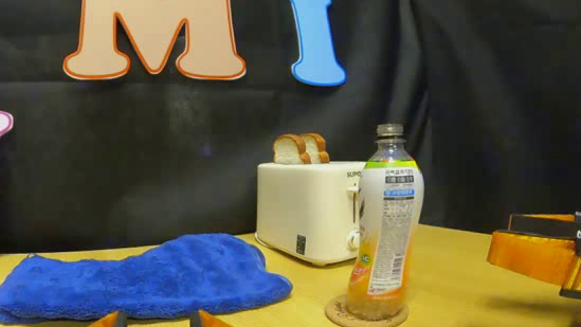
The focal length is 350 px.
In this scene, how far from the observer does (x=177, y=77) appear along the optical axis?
0.615 metres

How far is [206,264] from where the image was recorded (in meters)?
0.387

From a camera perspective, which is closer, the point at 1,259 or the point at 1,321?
the point at 1,321

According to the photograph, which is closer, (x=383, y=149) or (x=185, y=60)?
(x=383, y=149)

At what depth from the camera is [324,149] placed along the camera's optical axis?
580 millimetres

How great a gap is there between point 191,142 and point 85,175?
219mm

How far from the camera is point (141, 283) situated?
0.320 meters

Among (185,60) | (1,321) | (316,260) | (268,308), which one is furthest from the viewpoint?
(185,60)

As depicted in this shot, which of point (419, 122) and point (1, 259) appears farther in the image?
point (419, 122)

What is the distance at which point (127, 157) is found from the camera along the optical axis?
0.564m

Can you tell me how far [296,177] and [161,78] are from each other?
334 millimetres

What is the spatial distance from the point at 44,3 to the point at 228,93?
428 millimetres

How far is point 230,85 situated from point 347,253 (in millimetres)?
441

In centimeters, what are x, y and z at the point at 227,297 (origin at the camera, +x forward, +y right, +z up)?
(32.9, -5.7, -16.0)

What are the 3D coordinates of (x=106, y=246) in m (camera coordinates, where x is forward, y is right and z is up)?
(0.542, -0.330, -0.180)

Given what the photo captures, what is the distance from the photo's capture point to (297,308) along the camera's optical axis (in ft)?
1.120

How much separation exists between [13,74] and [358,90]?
2.579ft

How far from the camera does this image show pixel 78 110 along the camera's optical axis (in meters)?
0.503

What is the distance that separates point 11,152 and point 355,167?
1.863 feet

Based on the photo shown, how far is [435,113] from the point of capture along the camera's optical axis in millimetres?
927

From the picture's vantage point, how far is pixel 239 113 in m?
0.701

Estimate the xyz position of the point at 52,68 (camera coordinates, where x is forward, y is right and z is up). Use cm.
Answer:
(46.7, -40.4, 20.1)

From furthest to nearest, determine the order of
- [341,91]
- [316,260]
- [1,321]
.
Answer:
[341,91], [316,260], [1,321]
